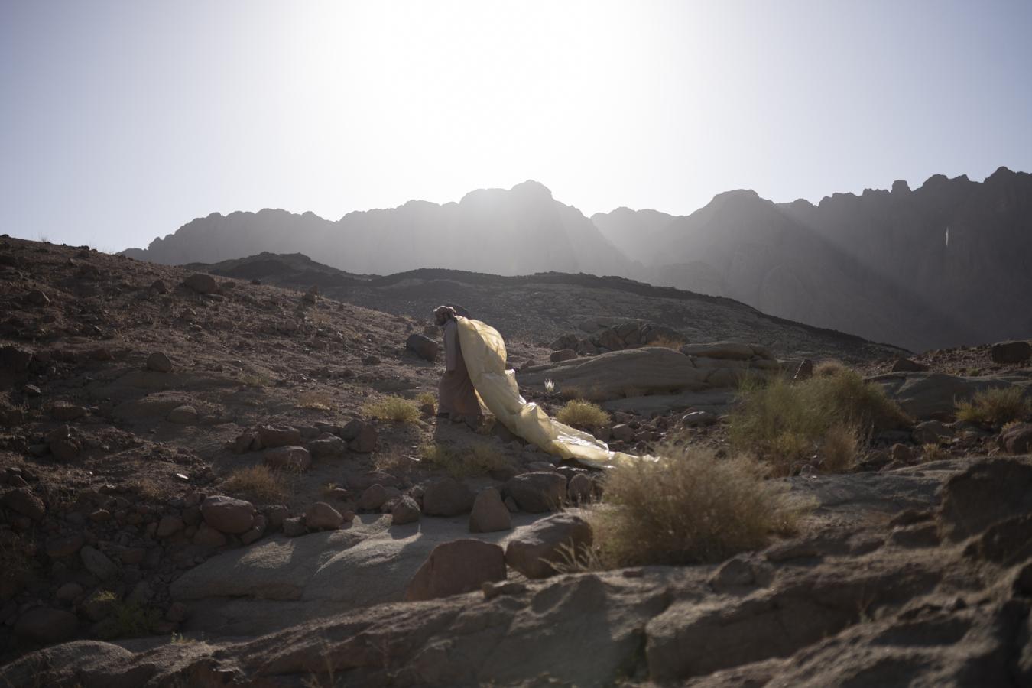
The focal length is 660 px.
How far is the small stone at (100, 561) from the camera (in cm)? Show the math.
Opposite edges: (80, 549), (115, 575)
Physical size ≈ 34.8 cm
Apparent size = √((115 - 80)² + (575 - 549)²) = 44 px
Depth = focal length · physical size / apparent size = 660 · 34.8 / 44 = 522.0 cm
